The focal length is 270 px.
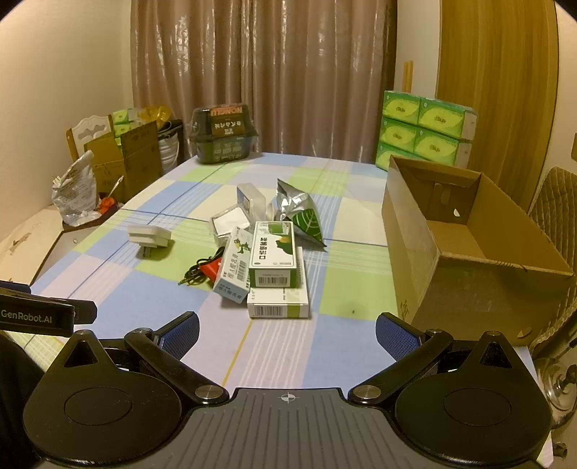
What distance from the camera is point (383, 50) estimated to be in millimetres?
1143

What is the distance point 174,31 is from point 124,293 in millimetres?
1856

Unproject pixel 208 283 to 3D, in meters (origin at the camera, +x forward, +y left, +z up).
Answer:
(0.360, 0.108, -0.046)

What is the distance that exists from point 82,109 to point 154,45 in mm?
668

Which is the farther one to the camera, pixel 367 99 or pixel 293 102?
pixel 293 102

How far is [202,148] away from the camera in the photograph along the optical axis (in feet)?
2.38

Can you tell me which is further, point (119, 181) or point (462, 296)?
point (119, 181)

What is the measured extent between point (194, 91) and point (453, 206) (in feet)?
5.56

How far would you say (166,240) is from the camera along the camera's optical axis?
1.377 ft

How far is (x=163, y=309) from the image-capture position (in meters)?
0.32

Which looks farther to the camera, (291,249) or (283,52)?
(283,52)

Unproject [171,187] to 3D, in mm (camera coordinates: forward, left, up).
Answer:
(633, 296, 160)

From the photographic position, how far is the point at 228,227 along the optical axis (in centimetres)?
43.2

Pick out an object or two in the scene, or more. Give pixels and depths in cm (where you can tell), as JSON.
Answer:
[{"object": "green medicine box", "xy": [275, 254], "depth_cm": 32.7}, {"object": "table", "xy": [281, 346], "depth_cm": 28.2}, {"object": "black cable", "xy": [197, 272]}, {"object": "clear plastic case", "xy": [231, 224]}, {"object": "cardboard box", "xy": [469, 253]}, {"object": "crumpled bag", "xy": [76, 191], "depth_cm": 94.3}]

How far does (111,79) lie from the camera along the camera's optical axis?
1387mm

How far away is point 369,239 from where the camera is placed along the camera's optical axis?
0.46 m

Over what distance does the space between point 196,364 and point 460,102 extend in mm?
911

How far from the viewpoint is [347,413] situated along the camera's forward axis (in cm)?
5.0
